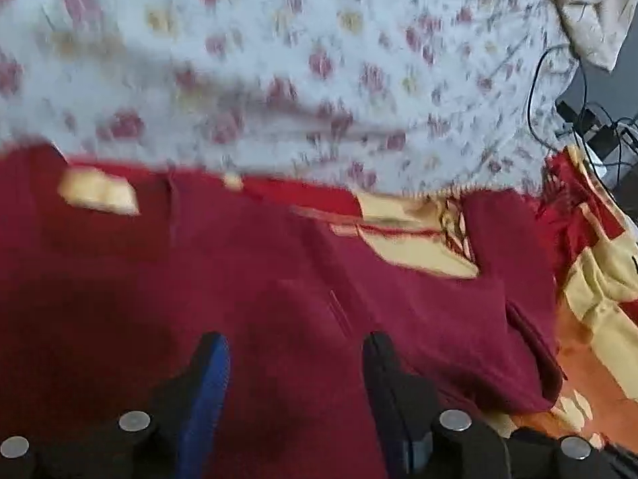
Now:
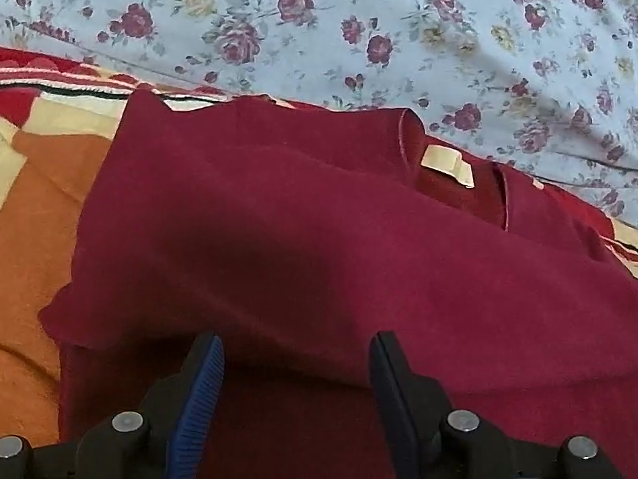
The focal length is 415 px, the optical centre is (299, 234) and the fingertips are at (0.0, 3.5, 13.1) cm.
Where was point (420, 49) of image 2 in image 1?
[54, 62]
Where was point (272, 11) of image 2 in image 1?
out of view
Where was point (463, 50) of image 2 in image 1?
[103, 50]
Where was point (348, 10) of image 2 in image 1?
out of view
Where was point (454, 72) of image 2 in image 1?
[97, 78]
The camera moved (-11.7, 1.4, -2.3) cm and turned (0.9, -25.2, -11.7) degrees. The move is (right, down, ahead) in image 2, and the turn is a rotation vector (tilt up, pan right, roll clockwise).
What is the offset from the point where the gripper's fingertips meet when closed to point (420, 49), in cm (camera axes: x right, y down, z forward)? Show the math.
Match in image 1: (54, 62)
Lens distortion: too large to triangulate
Depth by eye ≈ 27.8 cm
Right of the camera ≈ 9.0 cm
Down from the camera ≈ -13.8 cm
From the fingertips = (right, down, depth) - fingertips = (9.0, -13.8, 27.8) - (0.0, 3.5, 13.1) = (9.0, -17.3, 14.7) cm
Between the fingers? no
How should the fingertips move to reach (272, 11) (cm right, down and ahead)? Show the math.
Match in image 1: out of view, so can't triangulate
Depth by eye ≈ 25.8 cm
Right of the camera ≈ -1.9 cm
Down from the camera ≈ -15.4 cm
From the fingertips = (right, down, depth) - fingertips = (-1.9, -15.4, 25.8) - (0.0, 3.5, 13.1) = (-1.9, -18.9, 12.7) cm
Between the fingers? no
